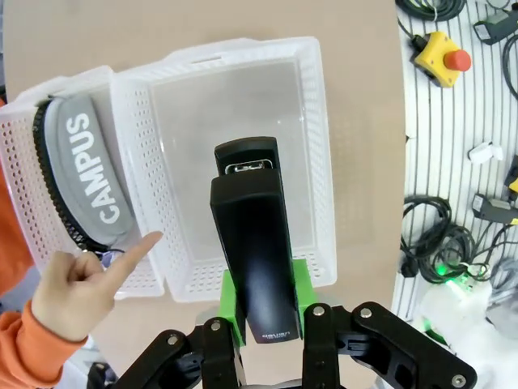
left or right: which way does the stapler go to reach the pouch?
Left.
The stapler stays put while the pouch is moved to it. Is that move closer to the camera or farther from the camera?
Closer.
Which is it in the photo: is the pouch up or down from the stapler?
Up.
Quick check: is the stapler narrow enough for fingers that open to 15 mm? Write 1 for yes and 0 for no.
0
